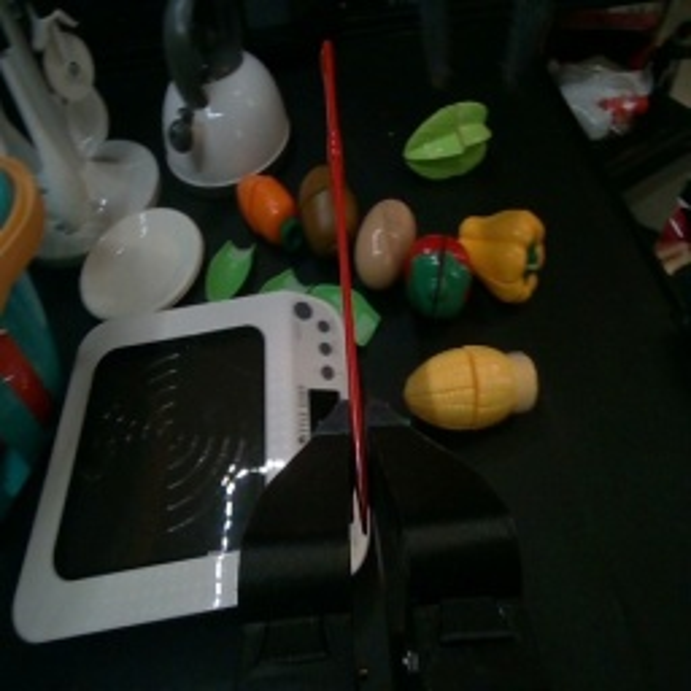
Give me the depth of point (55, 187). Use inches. 13.5 in
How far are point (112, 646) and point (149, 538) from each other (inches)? 2.2 in
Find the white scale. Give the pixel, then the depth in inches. (163, 433), 10.0 in
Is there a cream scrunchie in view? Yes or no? no
